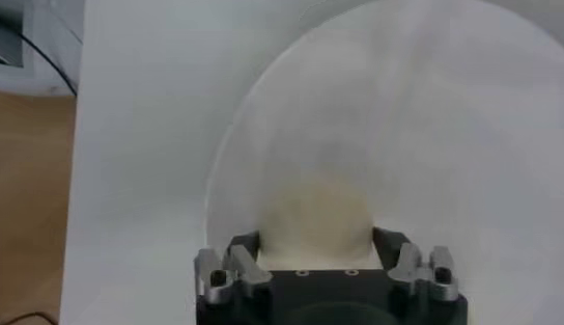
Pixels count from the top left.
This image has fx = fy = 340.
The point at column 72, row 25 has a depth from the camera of 28.6 inches.
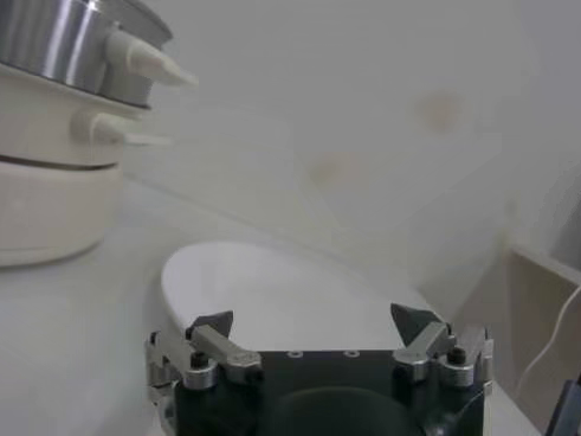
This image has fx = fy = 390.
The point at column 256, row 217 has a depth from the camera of 28.5 inches.
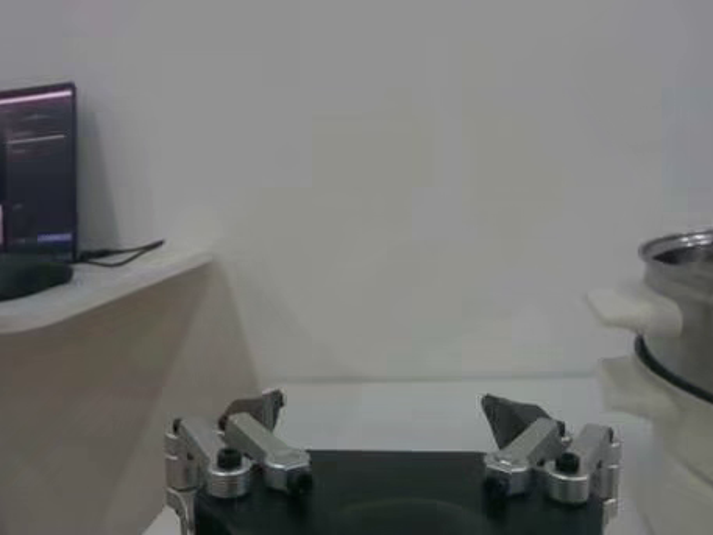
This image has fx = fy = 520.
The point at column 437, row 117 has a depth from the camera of 26.2 inches.
